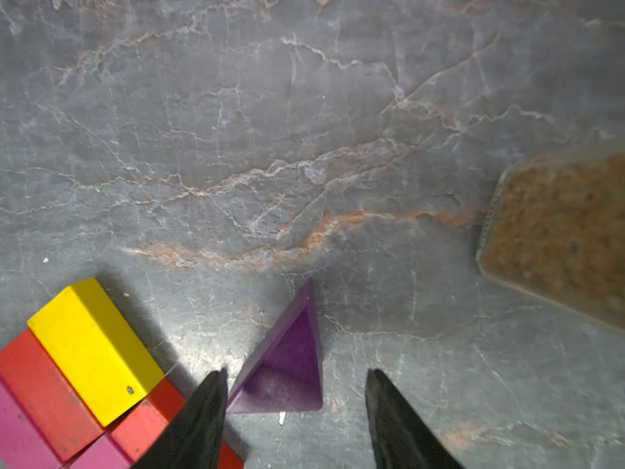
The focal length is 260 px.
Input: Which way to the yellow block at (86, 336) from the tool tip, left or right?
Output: left
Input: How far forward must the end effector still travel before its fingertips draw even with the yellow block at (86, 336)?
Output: roughly 1.1 inches
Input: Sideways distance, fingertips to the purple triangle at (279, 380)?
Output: 0.3 inches to the left
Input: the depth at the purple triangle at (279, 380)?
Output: roughly 4.0 inches
